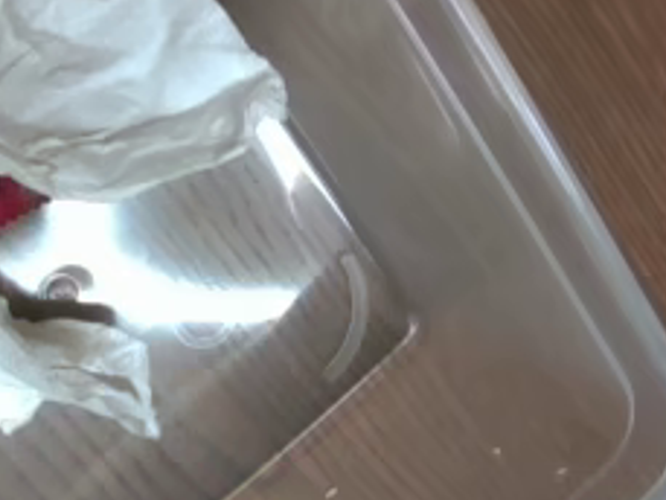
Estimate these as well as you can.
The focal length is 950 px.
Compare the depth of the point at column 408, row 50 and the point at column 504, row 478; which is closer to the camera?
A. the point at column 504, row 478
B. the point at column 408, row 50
B
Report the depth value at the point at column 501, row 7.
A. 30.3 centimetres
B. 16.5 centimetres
A
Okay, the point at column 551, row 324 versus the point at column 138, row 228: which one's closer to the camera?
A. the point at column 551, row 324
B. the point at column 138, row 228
B
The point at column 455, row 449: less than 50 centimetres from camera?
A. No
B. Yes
B
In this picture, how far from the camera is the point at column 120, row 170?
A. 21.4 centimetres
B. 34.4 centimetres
A
